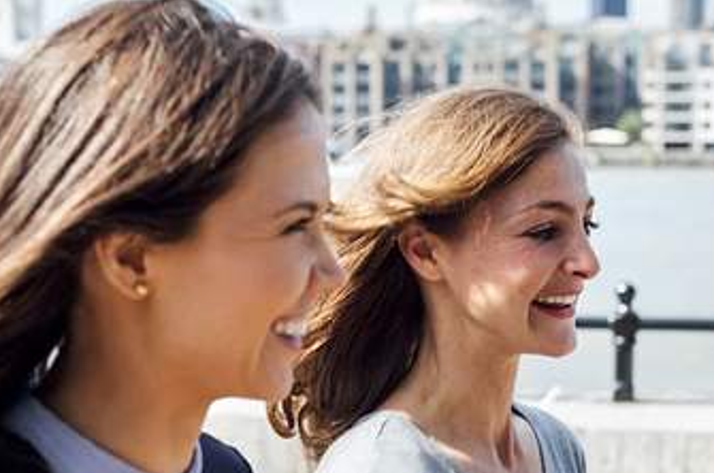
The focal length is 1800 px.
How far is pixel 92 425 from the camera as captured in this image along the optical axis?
4.69 feet

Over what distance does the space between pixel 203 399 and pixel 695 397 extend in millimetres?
4973

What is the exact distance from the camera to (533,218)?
2.23 metres

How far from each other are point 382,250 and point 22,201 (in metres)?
0.99

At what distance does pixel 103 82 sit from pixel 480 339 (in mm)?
990

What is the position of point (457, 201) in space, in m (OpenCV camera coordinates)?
(0.12, -0.04, 2.22)

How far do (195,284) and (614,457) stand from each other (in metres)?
4.42

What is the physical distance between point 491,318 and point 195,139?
944 millimetres

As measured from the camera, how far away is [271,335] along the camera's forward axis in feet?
4.95

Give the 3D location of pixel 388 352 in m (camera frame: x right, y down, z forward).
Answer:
(0.04, 0.15, 2.33)

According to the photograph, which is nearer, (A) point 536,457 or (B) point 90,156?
(B) point 90,156

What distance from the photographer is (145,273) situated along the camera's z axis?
1.40 meters

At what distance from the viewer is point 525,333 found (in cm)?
225

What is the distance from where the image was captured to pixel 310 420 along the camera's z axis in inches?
93.2

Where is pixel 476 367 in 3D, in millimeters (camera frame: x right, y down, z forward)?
(150, 164, 2247)

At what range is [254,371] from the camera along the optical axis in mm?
1486

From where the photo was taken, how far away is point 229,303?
1.44m

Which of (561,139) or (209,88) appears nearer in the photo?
(209,88)

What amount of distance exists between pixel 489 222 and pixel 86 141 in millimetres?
957

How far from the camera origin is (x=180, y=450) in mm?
1475

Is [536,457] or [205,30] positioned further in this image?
[536,457]
